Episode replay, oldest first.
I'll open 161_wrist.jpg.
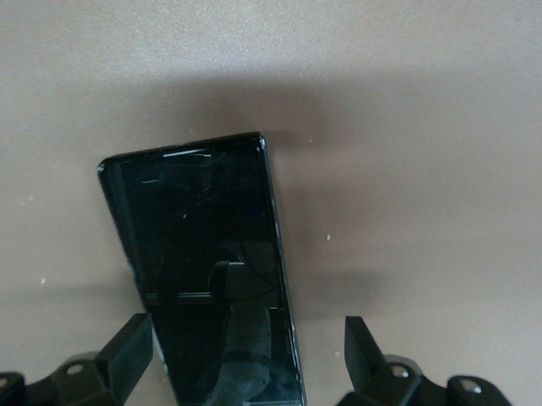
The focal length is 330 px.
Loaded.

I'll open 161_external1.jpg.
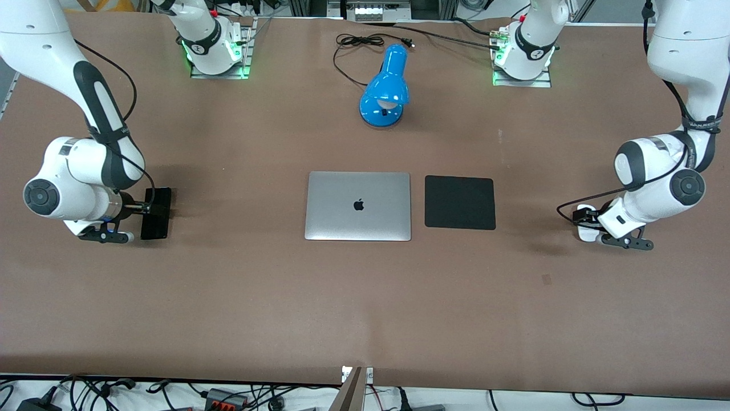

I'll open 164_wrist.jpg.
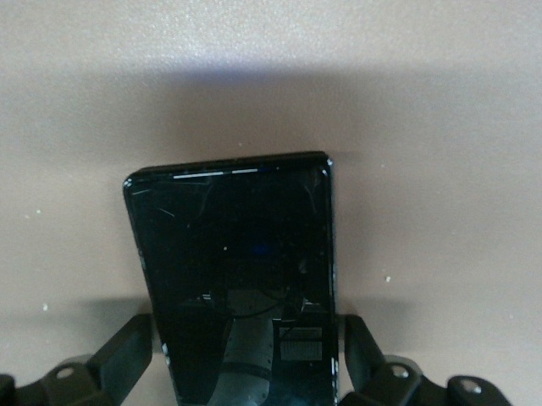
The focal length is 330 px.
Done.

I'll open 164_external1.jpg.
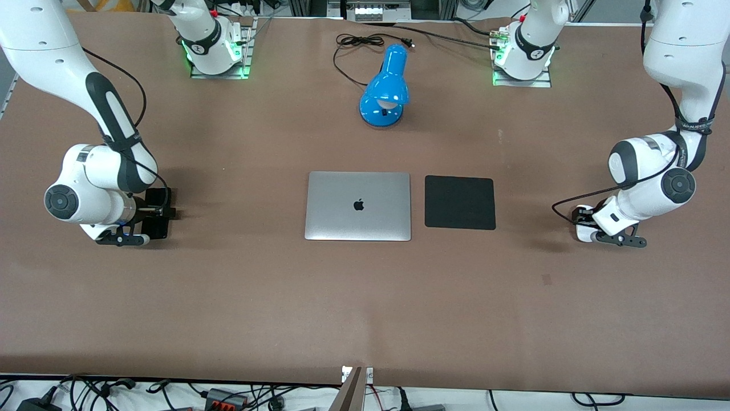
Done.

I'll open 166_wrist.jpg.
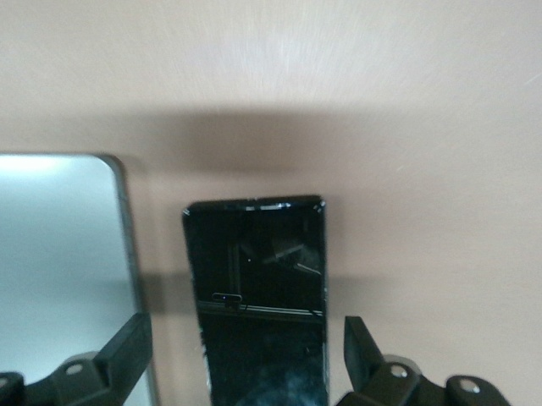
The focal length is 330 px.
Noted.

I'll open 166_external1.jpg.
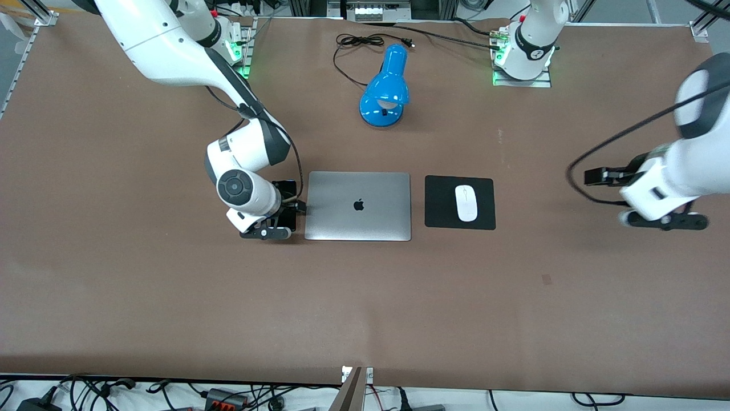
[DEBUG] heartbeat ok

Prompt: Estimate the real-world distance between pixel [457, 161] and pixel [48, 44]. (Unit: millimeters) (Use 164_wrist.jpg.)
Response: 142 mm

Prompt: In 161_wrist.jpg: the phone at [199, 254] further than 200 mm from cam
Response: nope

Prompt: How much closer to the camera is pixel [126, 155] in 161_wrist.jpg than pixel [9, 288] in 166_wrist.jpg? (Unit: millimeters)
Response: 40 mm

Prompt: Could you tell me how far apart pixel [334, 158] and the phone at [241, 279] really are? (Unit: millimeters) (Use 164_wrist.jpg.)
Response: 55 mm

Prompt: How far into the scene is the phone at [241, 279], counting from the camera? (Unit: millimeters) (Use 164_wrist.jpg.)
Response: 120 mm

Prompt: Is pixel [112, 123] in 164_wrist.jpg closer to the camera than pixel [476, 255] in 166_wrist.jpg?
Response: yep

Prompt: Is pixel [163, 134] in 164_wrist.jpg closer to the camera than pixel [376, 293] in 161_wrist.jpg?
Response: yep

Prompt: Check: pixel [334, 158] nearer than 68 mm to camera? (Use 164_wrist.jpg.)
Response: nope

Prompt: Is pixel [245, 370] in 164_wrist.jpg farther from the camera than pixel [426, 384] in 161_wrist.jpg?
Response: yep

